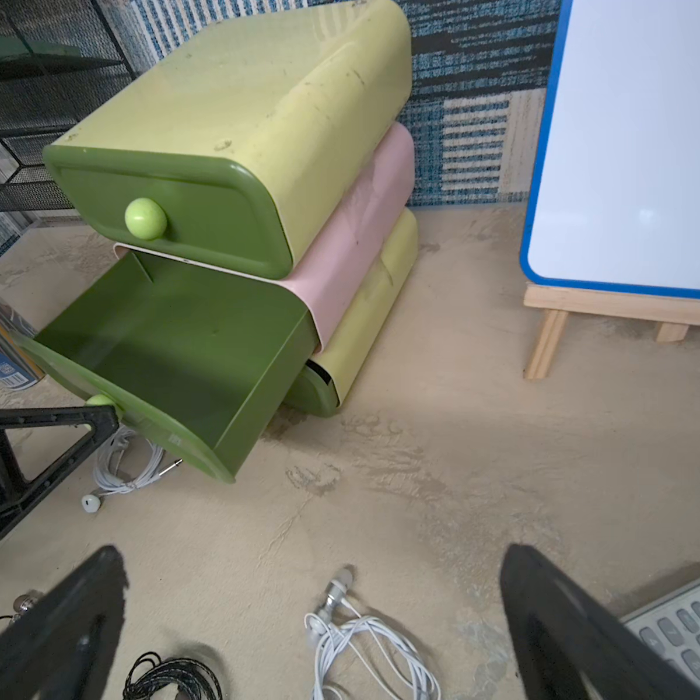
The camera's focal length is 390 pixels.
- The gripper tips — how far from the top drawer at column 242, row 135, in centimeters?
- about 18.9 centimeters
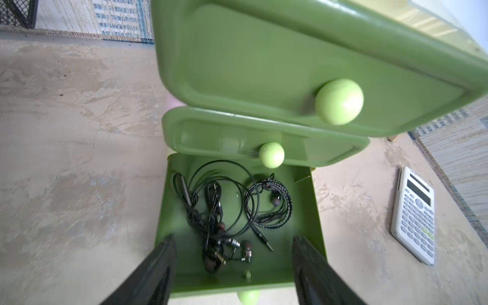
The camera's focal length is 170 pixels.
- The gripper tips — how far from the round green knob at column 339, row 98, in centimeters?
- about 9.2 centimeters
